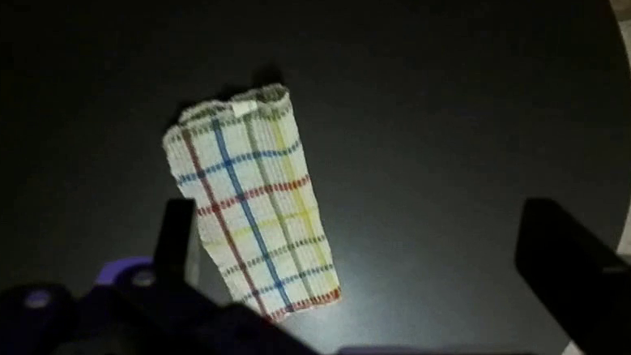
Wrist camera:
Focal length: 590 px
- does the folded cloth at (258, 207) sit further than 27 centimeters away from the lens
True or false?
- True.
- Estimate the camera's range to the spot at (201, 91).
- Roughly 54.4 centimeters.
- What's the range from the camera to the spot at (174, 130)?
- Roughly 55.1 centimeters.
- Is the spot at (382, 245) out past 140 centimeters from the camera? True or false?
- False.
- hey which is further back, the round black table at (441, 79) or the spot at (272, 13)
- The round black table at (441, 79).
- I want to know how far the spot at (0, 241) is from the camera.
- Roughly 56.3 centimeters.
